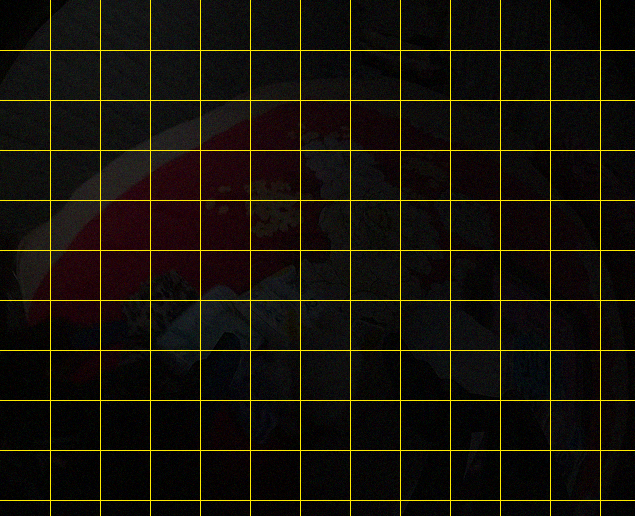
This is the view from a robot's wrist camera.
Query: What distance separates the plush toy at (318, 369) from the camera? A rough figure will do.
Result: 4 inches
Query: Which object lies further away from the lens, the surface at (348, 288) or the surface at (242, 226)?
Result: The surface at (242, 226)
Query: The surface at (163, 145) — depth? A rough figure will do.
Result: 15 inches
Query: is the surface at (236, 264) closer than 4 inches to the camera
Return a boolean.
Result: False
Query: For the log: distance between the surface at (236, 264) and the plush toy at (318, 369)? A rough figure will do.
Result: 6 inches
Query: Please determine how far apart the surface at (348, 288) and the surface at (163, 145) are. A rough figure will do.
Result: 19 inches
